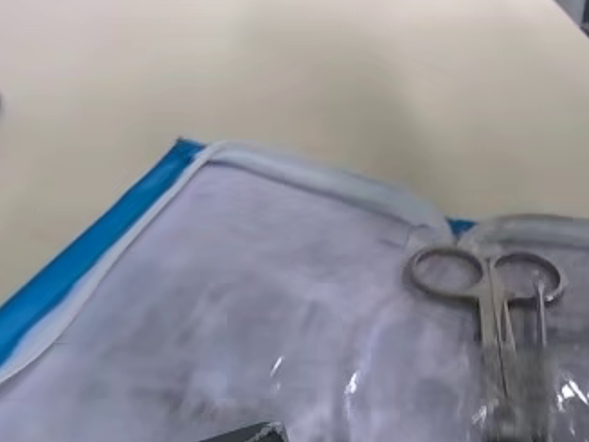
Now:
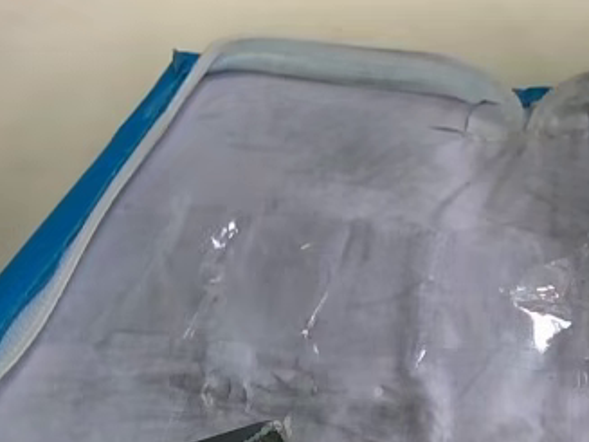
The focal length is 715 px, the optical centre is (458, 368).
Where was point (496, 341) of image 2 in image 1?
[408, 405]
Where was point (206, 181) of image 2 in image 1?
[197, 253]
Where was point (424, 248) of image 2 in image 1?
[363, 329]
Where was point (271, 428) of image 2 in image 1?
on the gripper
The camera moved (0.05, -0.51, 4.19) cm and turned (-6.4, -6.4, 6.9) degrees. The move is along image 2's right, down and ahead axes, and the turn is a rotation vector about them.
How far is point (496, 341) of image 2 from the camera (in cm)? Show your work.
Same point in image 1: (408, 405)
Lens distortion: small
With the camera's turn undone = (408, 405) rotated by (6.4, 6.4, -6.9) degrees = (488, 326)
Parallax in y = 326 − 341 = -15 px
Pixels from centre = 326 − 368 = -42 px
Depth = (focal length × move down − pixels from centre × move ahead) / parallax = (715 × (-0.51) − (-42) × 4.19) / (-15) = (-364.65 − (-175.98)) / (-15) = -188.67 / (-15) = 12.6 cm
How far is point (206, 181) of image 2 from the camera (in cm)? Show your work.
Same point in image 1: (197, 253)
Lens distortion: small
With the camera's turn undone = (197, 253) rotated by (6.4, 6.4, -6.9) degrees = (263, 202)
Parallax in x = 263 − 206 = 57 px
Pixels from centre = 263 − 458 = -195 px
Depth = (focal length × move right − pixels from centre × move ahead) / parallax = (715 × 0.05 − (-195) × 4.19) / 57 = (35.75 − (-817.05)) / 57 = 852.8 / 57 = 15.0 cm
